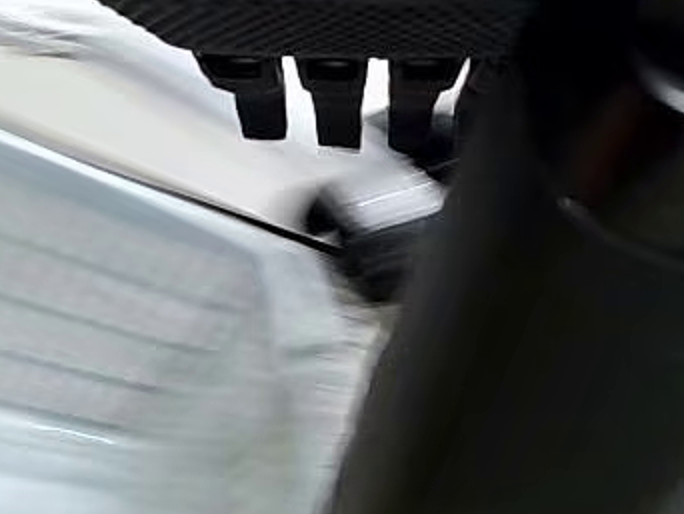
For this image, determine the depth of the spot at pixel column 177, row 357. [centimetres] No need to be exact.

roughly 40 centimetres

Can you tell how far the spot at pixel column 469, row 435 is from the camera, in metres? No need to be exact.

roughly 0.07 metres

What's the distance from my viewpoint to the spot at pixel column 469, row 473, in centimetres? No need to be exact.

roughly 7 centimetres

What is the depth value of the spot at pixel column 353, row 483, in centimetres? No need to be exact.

roughly 9 centimetres

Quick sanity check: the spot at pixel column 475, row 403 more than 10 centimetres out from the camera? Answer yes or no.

no

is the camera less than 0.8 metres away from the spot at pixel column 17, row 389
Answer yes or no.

yes

